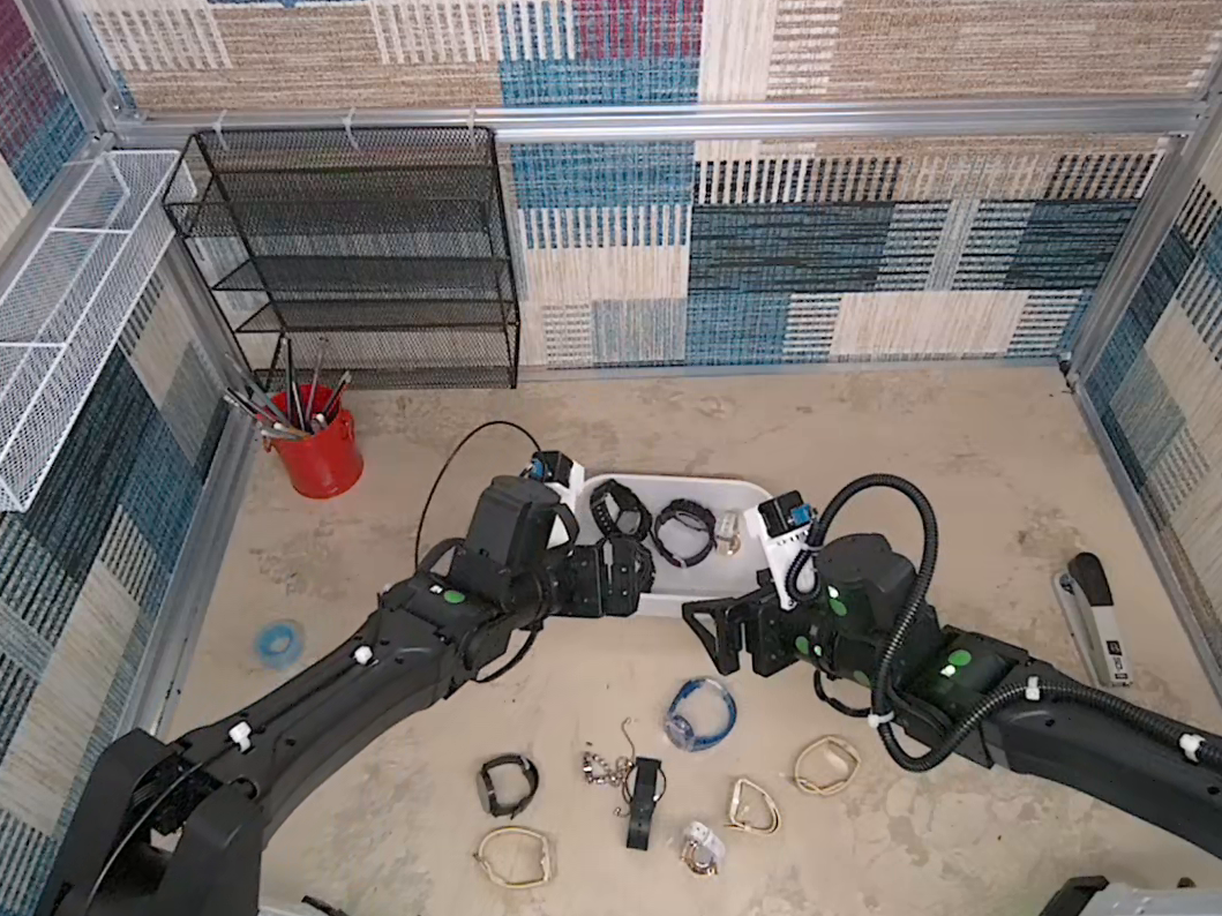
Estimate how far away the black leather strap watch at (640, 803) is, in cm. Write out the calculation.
Physical size: about 8.8 cm
Endpoints: (627, 848), (654, 758)
Apparent size = sqrt((654 - 627)^2 + (848 - 758)^2) = 94 px
Focal length: about 880 px
Distance = focal length * physical size / apparent size = 880 * 8.8 / 94 = 82.4 cm
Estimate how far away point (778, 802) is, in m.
0.850
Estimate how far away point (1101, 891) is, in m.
0.668
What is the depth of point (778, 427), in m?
1.172
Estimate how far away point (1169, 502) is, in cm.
108.4
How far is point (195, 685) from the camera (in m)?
0.961
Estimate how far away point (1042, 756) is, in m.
0.554
